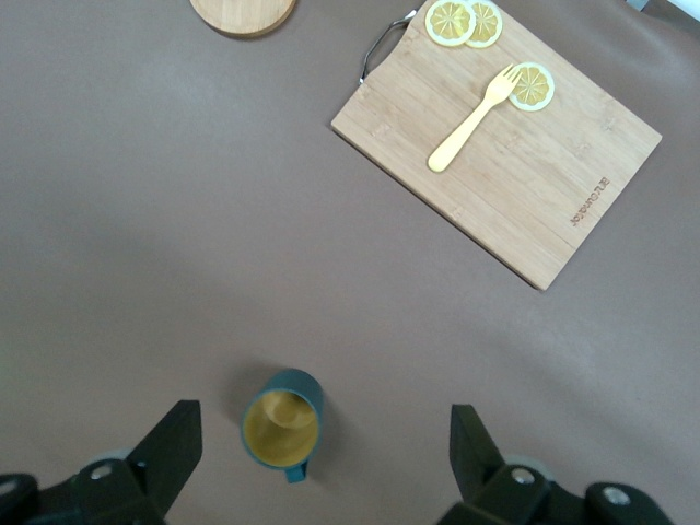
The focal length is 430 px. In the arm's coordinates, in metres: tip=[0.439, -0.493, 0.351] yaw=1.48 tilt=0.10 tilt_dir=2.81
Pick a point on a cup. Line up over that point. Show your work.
Cup: pixel (280, 426)
Going straight down, the gripper lands at: (338, 322)
Gap right in the picture ≈ -0.074 m
Gap up in the picture ≈ -0.125 m
Picture right, in the arm's axes = (cos(yaw), sin(yaw)) = (cos(1.48), sin(1.48)) = (0.091, 0.996)
Picture up, in the arm's axes = (-sin(yaw), cos(yaw)) = (-0.996, 0.091)
Move = gap right * picture right + gap up * picture up = -0.074 * (0.091, 0.996) + (-0.125) * (-0.996, 0.091) = (0.118, -0.085) m
Target = tip + move = (0.439, -0.493) + (0.118, -0.085) = (0.557, -0.578) m
Length of the move = sqrt(0.118^2 + (-0.085)^2) = 0.145 m
Lined up to begin with (within 0.02 m)? 0.145 >= 0.02, so no
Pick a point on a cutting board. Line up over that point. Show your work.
Cutting board: pixel (536, 177)
Going straight down, the gripper lands at: (338, 322)
Gap right in the picture ≈ 0.243 m
Gap up in the picture ≈ 0.170 m
Picture right, in the arm's axes = (cos(yaw), sin(yaw)) = (cos(1.48), sin(1.48)) = (0.091, 0.996)
Picture up, in the arm's axes = (-sin(yaw), cos(yaw)) = (-0.996, 0.091)
Move = gap right * picture right + gap up * picture up = 0.243 * (0.091, 0.996) + 0.170 * (-0.996, 0.091) = (-0.147, 0.257) m
Target = tip + move = (0.439, -0.493) + (-0.147, 0.257) = (0.292, -0.236) m
Length of the move = sqrt((-0.147)^2 + 0.257^2) = 0.296 m
Lined up to begin with (within 0.02 m)? 0.296 >= 0.02, so no
